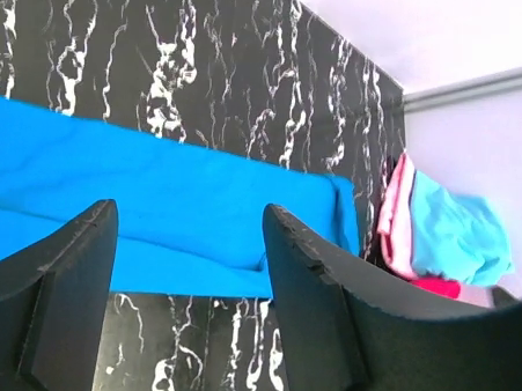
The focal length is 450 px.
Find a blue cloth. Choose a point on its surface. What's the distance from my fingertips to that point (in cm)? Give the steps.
Where the fingertips would meet: at (190, 217), depth ≈ 14.9 cm
Blue cloth: at (461, 238), depth ≈ 73.6 cm
Forward = object depth - fingertip depth = 73.6 - 14.9 = 58.7 cm
Right of the fingertips ≈ 43.8 cm
Down from the fingertips ≈ 11.2 cm
Straight-line distance = sqrt(forward^2 + right^2 + down^2) = sqrt(58.7^2 + 43.8^2 + 11.2^2) = 74.1 cm
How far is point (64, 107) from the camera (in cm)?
38.4
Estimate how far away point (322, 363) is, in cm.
8.6
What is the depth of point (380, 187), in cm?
77.6
